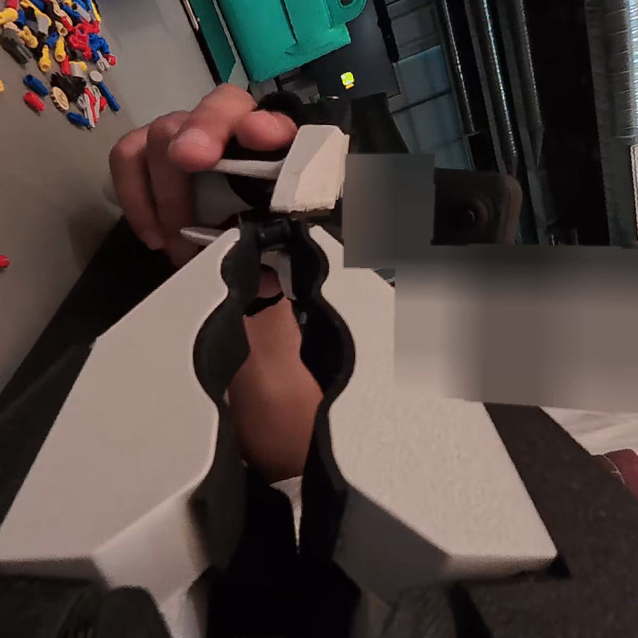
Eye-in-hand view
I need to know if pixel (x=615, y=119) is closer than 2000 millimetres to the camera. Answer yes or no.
no
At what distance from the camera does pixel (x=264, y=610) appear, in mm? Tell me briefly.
Close to 235 millimetres.
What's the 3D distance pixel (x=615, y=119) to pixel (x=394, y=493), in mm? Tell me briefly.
About 4295 millimetres, straight-line.
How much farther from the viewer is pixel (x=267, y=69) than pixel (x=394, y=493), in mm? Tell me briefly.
About 1268 millimetres.
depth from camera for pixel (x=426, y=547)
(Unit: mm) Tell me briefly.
67 millimetres or so.
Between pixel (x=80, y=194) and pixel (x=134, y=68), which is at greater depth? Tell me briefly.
The more distant is pixel (x=134, y=68).
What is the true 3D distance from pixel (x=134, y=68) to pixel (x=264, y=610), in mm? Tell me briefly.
Estimated: 417 millimetres.
